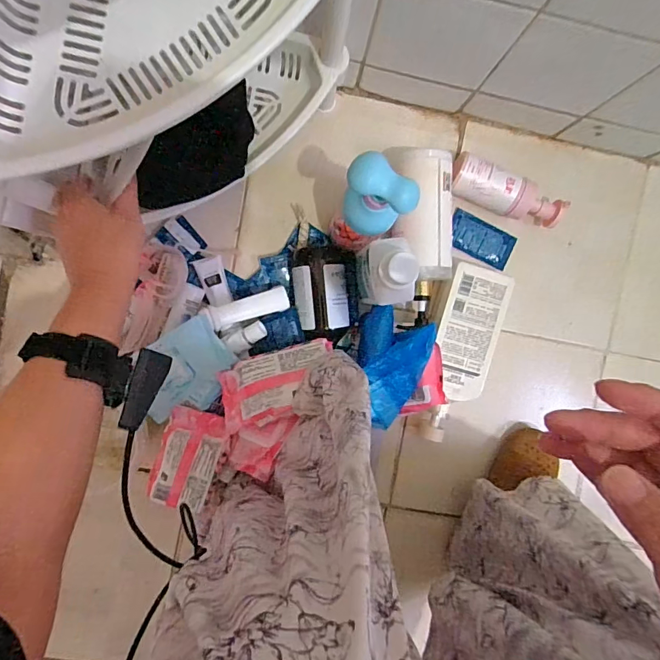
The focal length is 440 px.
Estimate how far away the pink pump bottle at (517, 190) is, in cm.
62.9
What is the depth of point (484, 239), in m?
0.654
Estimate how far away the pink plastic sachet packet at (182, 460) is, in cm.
58.8
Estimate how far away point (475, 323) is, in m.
0.606
